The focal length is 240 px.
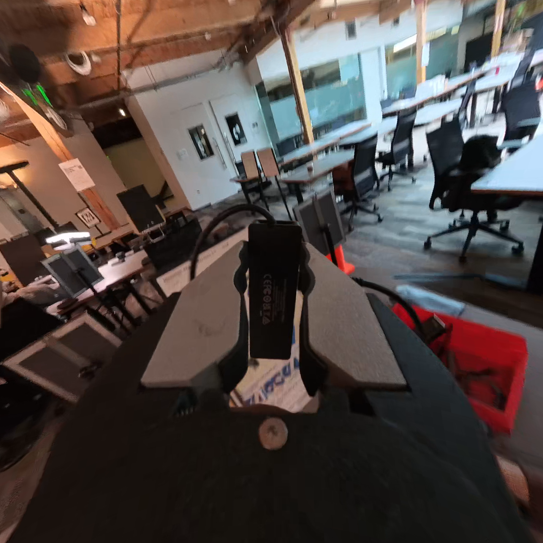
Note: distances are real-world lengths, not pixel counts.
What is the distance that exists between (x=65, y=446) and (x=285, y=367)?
0.607 m

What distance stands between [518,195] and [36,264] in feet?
12.321

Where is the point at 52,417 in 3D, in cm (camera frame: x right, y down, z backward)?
(-181.3, 121.3, -205.0)

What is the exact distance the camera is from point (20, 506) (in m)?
1.522

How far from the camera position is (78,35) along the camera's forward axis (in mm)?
3453

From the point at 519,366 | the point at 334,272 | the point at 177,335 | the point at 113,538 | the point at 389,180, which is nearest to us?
the point at 113,538

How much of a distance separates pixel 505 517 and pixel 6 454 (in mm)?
2987

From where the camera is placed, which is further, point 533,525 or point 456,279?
point 456,279

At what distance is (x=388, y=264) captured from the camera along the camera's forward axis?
227.3 cm

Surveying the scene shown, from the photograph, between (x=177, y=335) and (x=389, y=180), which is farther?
(x=389, y=180)

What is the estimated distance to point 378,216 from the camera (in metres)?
3.013

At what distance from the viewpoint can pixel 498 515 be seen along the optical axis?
4.3cm

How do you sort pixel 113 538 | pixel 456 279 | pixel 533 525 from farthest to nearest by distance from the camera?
pixel 456 279, pixel 533 525, pixel 113 538

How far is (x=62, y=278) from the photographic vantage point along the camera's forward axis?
5.438 feet

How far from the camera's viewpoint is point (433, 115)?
12.019 feet

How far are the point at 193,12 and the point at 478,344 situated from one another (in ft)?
19.963

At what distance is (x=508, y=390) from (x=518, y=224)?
2.439 m

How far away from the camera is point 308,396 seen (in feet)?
1.981

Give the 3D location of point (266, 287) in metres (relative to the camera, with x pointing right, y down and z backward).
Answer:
(-0.003, 0.010, -0.157)

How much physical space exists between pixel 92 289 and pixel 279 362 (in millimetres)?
1764

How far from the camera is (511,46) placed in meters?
4.580

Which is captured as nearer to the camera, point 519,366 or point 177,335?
point 177,335

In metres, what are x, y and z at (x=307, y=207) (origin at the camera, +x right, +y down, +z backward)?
(0.165, -0.289, -1.063)
